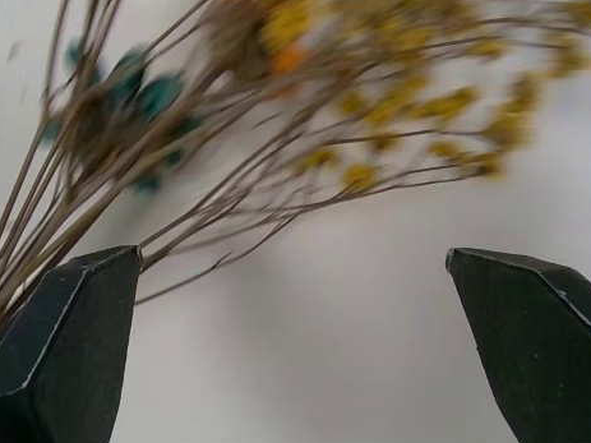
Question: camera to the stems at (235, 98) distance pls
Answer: Roughly 16.9cm from the viewpoint.

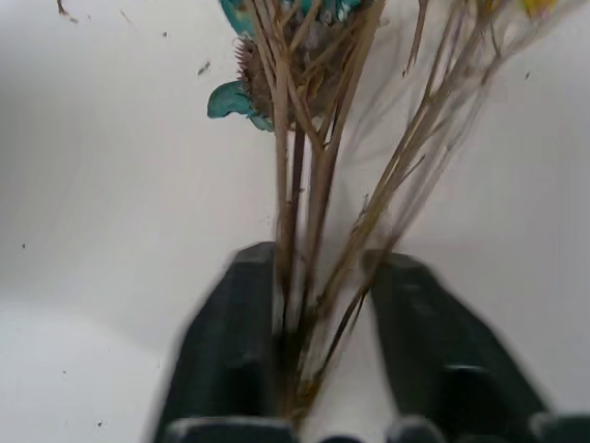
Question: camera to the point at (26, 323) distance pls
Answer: Roughly 12.0cm from the viewpoint.

